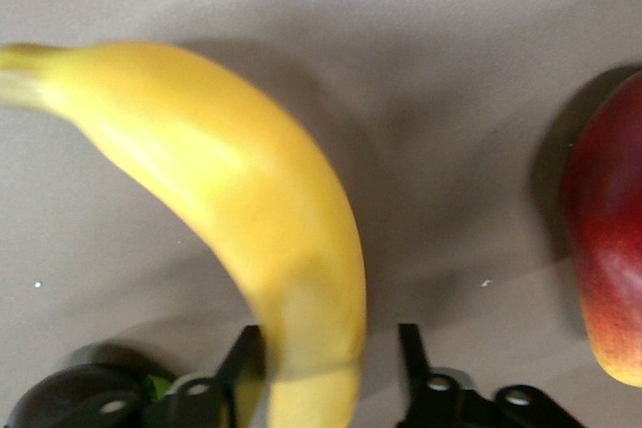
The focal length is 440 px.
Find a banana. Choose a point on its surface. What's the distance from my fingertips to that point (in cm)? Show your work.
Where the fingertips would meet: pixel (332, 347), depth ≈ 16.4 cm
Banana: pixel (184, 126), depth ≈ 10.6 cm
Ahead = object depth − fingertip depth = 10.6 − 16.4 = -5.8 cm
Right of the fingertips ≈ -3.3 cm
Down from the fingertips ≈ -7.6 cm
Total distance = √(ahead² + right² + down²) = √((-5.8)² + (-3.3)² + (-7.6)²) = 10.1 cm
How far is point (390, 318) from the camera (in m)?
0.19
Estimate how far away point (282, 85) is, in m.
0.15
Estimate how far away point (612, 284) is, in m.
0.14
